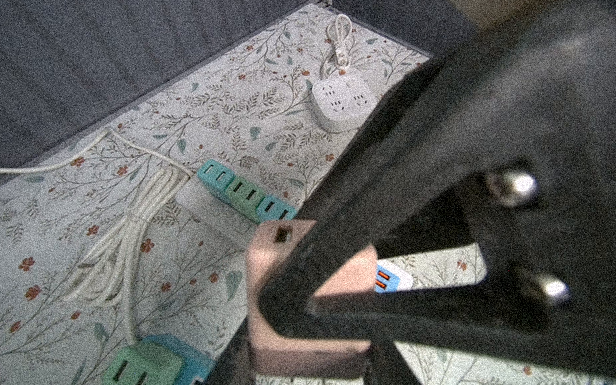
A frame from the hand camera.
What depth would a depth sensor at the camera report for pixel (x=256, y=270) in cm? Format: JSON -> {"answer_cm": 6.5}
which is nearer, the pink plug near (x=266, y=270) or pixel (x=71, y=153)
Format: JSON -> {"answer": "pink plug near (x=266, y=270)"}
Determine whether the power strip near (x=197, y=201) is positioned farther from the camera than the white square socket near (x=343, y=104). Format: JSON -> {"answer": false}
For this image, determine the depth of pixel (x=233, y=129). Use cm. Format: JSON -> {"answer_cm": 38.5}
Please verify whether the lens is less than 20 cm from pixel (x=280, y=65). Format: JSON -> {"answer": false}
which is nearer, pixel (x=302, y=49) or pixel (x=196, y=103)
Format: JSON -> {"answer": "pixel (x=196, y=103)"}
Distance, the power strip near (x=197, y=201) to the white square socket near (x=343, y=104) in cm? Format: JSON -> {"answer_cm": 26.3}
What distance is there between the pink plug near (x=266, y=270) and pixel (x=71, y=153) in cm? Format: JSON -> {"answer_cm": 47.5}
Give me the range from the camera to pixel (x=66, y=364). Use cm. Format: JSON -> {"answer_cm": 23.4}
